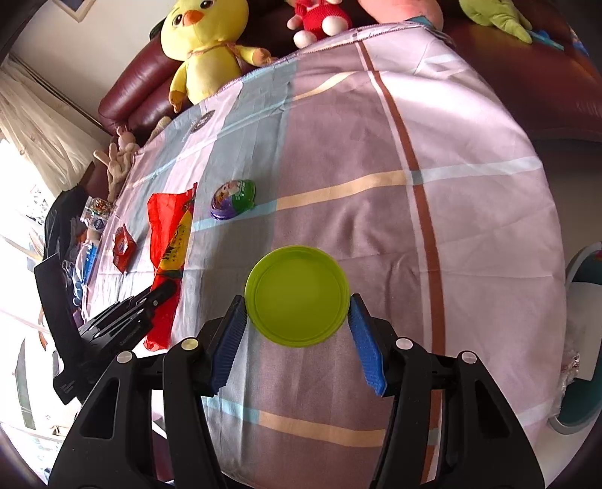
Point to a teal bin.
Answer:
(579, 338)

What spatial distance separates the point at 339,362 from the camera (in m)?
0.150

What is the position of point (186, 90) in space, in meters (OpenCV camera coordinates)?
(-0.374, -0.516, 0.591)

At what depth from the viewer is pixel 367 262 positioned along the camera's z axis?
0.171 meters

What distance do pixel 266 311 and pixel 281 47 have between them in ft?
2.605

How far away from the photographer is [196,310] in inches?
9.32

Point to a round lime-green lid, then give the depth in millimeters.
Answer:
[297,295], 115 millimeters

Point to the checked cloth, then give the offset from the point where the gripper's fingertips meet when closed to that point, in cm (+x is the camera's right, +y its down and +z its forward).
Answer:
(376, 187), offset (6.8, -8.5, 6.2)

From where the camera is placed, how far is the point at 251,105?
0.379 m

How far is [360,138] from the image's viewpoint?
224 millimetres

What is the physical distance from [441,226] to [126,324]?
0.259 m

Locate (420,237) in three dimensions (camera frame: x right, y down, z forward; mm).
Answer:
(93, -4, 158)

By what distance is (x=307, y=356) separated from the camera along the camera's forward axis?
0.163 metres

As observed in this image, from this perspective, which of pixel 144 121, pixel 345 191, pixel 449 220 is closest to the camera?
pixel 449 220

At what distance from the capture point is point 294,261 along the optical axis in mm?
121

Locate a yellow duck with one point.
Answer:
(203, 45)

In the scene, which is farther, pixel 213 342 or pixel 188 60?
pixel 188 60

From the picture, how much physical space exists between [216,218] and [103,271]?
1.476 ft

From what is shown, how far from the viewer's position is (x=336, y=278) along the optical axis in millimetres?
116

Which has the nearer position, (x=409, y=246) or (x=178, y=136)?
(x=409, y=246)

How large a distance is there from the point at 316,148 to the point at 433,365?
240mm
